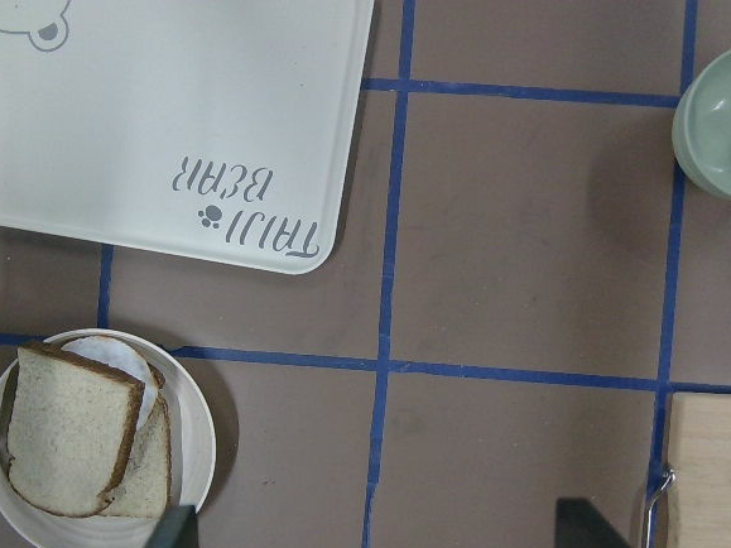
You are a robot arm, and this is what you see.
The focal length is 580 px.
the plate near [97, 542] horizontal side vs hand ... Left.
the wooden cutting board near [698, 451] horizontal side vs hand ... Right.
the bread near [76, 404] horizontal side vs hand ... Left.
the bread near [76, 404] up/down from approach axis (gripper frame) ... 5.1 centimeters down.
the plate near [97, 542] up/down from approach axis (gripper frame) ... 18.1 centimeters down.
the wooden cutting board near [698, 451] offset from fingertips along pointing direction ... 31.3 centimeters.
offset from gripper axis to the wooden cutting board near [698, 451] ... 29.2 centimeters right, 9.4 centimeters down.
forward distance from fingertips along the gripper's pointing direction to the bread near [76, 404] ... 30.3 centimeters.
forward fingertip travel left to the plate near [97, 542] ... 33.3 centimeters.
